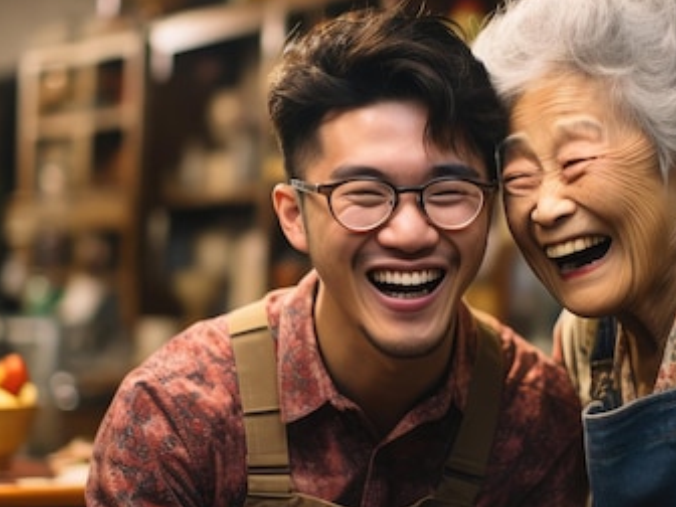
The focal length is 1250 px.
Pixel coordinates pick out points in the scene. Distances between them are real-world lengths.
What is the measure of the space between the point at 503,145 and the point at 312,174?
0.27 metres

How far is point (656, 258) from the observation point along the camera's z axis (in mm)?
1624

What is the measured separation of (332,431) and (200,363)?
209 millimetres

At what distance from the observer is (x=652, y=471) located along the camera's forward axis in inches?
60.7

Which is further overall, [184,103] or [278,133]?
[184,103]

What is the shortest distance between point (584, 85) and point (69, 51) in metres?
4.92

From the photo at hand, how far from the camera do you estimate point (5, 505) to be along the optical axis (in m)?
2.08

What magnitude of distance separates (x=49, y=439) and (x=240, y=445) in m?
1.55

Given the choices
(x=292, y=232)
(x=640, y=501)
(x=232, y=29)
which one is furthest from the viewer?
(x=232, y=29)

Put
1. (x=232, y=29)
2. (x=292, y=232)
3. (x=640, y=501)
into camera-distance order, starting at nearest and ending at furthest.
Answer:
(x=640, y=501), (x=292, y=232), (x=232, y=29)

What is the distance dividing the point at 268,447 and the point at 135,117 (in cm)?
425

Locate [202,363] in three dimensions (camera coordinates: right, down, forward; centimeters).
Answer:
(-19, 15, 174)

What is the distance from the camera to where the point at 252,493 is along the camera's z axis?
1.69 meters

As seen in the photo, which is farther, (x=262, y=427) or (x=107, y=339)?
(x=107, y=339)

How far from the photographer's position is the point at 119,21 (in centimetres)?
593

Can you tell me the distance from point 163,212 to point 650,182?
170 inches

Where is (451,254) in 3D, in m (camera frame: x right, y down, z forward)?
(0.15, 0.00, 1.69)

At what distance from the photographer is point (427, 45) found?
5.64 ft

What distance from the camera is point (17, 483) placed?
7.04 feet

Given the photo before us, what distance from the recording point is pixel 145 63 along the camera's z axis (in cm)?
578

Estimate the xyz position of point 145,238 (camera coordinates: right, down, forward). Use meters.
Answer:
(-0.86, -0.07, 5.74)

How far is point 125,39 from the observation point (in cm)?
586
